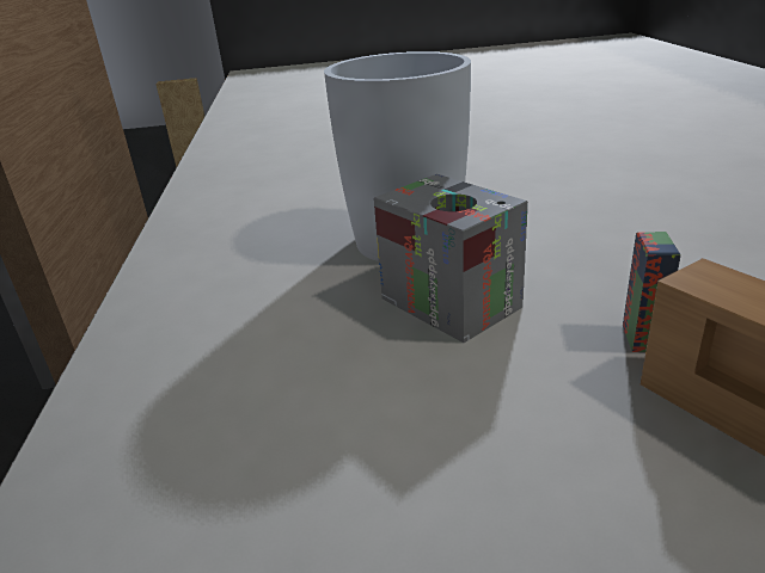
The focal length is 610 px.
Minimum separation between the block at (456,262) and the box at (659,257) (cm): 5.1
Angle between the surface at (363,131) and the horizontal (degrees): 88
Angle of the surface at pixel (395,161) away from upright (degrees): 3
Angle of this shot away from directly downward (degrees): 60
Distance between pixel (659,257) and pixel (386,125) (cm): 15.7
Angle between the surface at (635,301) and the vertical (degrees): 1
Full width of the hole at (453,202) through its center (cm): 2.3
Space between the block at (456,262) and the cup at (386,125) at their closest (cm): 0.8
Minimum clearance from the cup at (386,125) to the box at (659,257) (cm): 11.7
